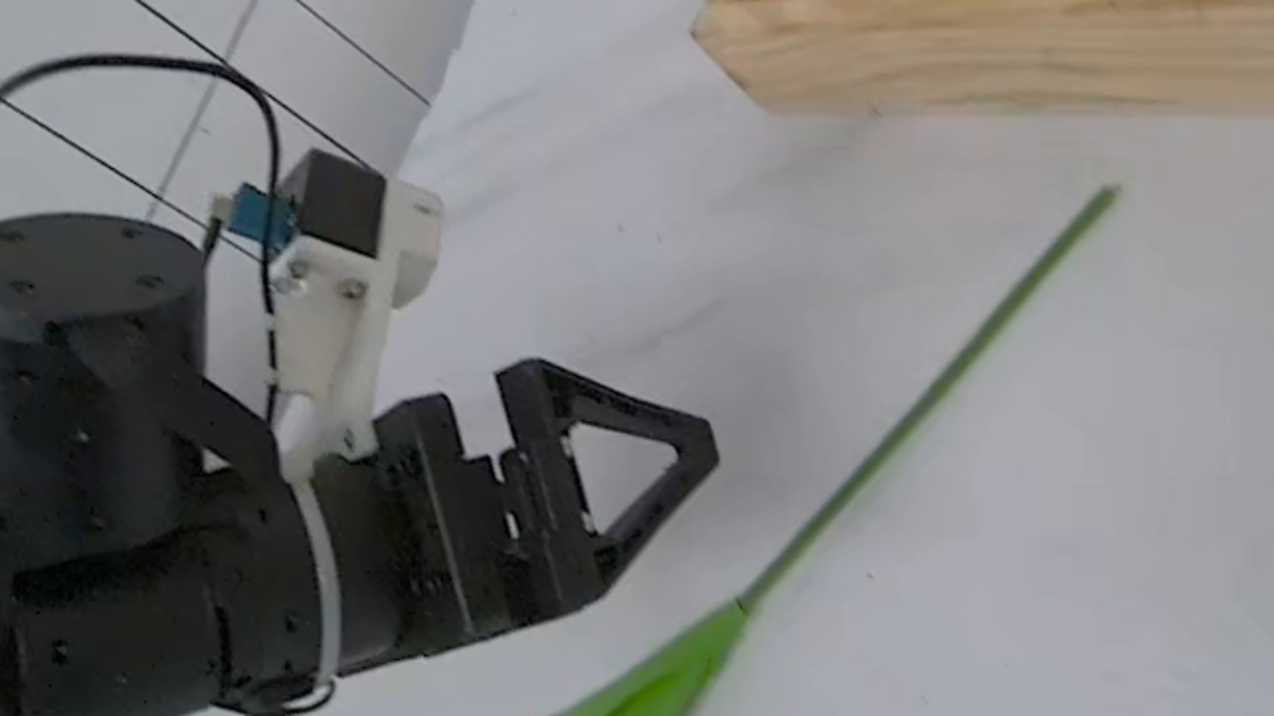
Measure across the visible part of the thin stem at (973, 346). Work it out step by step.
True span ≈ 18.1 cm
Edges: (743, 608), (1114, 187)
Span in the image = √((1114 - 743)² + (608 - 187)²) = 561 px
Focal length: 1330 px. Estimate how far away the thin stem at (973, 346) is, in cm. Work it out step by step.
Depth = focal length × true span / span in the image = 1330 × 18.1 / 561 = 42.9 cm
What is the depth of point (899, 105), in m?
0.512
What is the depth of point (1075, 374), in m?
0.415
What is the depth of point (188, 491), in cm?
32.0
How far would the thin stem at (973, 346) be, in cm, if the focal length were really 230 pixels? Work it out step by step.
Depth = focal length × true span / span in the image = 230 × 18.1 / 561 = 7.4 cm
